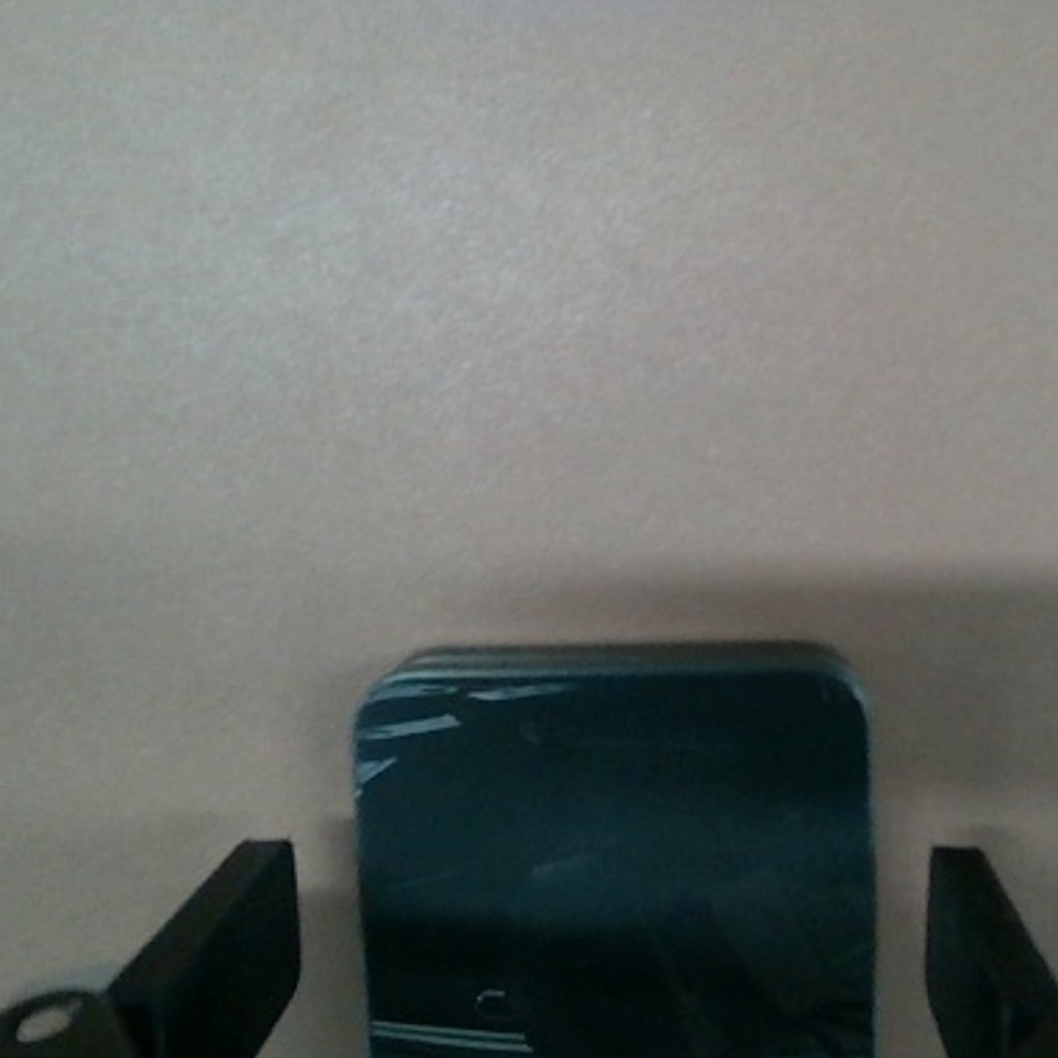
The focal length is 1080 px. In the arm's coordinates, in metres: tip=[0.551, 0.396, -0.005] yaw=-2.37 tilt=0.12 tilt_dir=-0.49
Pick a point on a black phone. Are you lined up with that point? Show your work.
Black phone: pixel (609, 867)
Going straight down, the gripper lands at: (622, 873)
Error right in the picture ≈ -0.001 m
Error up in the picture ≈ 0.006 m
Picture right, in the arm's axes = (cos(yaw), sin(yaw)) = (cos(-2.37), sin(-2.37)) = (-0.717, -0.697)
Picture up, in the arm's axes = (-sin(yaw), cos(yaw)) = (0.697, -0.717)
Move = error right × picture right + error up × picture up = -0.001 × (-0.717, -0.697) + 0.006 × (0.697, -0.717) = (0.005, -0.004) m
Target = tip + move = (0.551, 0.396) + (0.005, -0.004) = (0.556, 0.392) m
Distance to move = √(0.005² + (-0.004)²) = 0.006 m
Lined up (within 0.02 m)? 0.006 < 0.02, so yes
